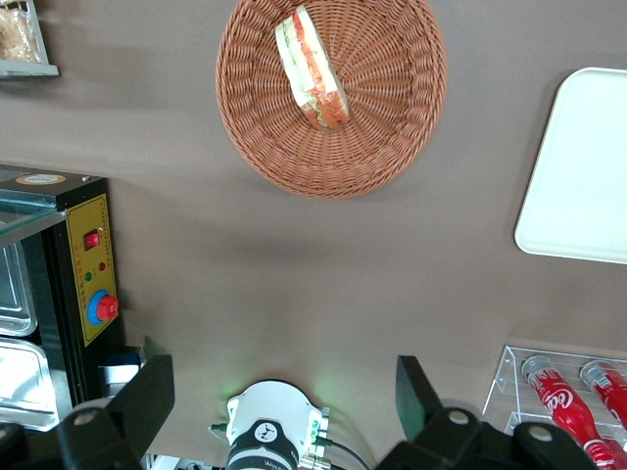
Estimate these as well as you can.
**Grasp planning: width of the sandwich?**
Roughly 54mm.

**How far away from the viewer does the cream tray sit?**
Approximately 547mm.

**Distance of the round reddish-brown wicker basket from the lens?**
It's about 532mm away.

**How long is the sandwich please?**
About 145mm, I think.

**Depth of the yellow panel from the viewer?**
It's 581mm away.

